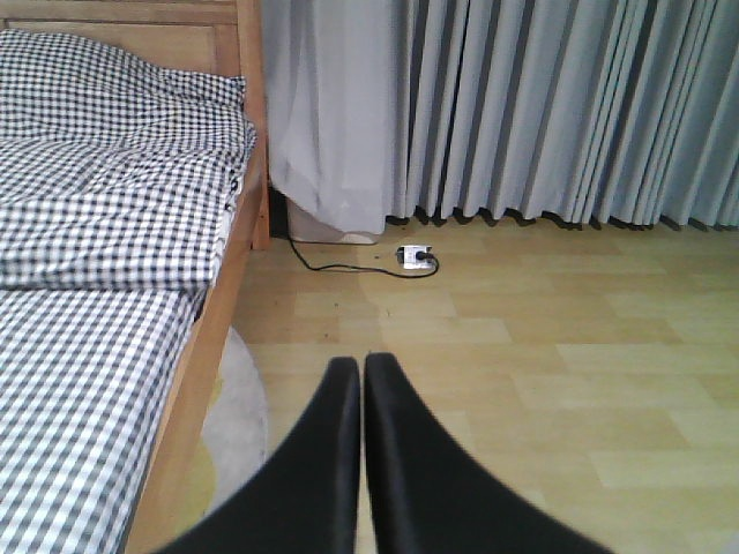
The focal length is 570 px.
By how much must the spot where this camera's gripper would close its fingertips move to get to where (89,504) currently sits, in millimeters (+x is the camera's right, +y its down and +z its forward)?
(-274, 228, 470)

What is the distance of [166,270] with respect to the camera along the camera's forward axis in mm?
910

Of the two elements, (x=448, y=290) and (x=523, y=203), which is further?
(x=523, y=203)

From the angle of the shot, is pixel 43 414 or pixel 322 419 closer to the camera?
pixel 322 419

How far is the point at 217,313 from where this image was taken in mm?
1118

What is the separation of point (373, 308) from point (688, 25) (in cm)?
139.0

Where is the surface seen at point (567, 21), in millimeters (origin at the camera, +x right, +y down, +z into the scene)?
(694, -764, 1897)

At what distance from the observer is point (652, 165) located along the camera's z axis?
2.102 metres

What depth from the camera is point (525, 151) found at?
82.91 inches

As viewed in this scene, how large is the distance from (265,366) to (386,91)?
3.083 ft

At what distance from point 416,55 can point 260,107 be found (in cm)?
55.5

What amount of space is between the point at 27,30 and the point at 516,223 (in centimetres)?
174.0

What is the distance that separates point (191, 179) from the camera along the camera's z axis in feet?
3.560

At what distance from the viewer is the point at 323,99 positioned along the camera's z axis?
70.24 inches

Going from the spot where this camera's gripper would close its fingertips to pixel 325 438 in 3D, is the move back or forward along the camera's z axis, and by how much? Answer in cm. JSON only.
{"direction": "back", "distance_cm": 3.5}

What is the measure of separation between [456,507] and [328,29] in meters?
1.804

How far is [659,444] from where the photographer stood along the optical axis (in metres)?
1.309

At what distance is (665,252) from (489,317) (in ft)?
2.804

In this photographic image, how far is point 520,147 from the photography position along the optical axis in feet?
6.818

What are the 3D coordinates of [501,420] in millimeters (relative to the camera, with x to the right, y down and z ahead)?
(341, 396, 1351)

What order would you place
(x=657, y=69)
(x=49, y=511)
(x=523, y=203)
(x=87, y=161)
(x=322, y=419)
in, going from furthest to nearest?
1. (x=523, y=203)
2. (x=657, y=69)
3. (x=87, y=161)
4. (x=49, y=511)
5. (x=322, y=419)

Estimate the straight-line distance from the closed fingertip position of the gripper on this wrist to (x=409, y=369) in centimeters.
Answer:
140.2

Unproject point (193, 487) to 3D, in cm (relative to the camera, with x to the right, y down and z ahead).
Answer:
(-32.4, 46.6, 114.1)

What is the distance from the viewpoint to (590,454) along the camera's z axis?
1277 mm

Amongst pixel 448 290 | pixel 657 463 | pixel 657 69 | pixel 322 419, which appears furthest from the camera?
pixel 657 69

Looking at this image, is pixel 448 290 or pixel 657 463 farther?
pixel 448 290

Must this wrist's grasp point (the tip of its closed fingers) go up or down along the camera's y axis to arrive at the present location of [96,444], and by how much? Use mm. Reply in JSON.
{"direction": "down", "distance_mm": 186}
